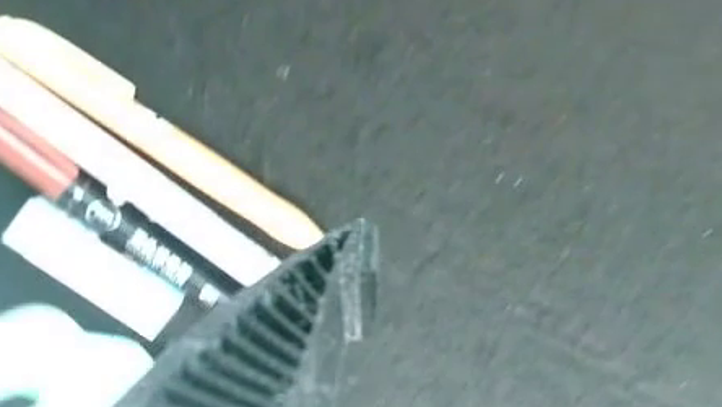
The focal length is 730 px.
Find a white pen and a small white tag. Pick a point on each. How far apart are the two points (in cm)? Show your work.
White pen: pixel (132, 181), depth ≈ 25.9 cm
Small white tag: pixel (57, 245), depth ≈ 26.0 cm
Difference in the image plane ≈ 3.5 cm
Depth difference = 26.0 − 25.9 = 0.1 cm
Distance = √(difference in the image plane² + depth difference²) = √(3.5² + 0.1²) = 3.5 cm
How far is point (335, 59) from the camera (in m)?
0.279
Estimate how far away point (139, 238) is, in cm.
26.4
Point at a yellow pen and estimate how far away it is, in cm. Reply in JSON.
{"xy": [72, 74], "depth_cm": 26.2}
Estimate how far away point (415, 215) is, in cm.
28.4
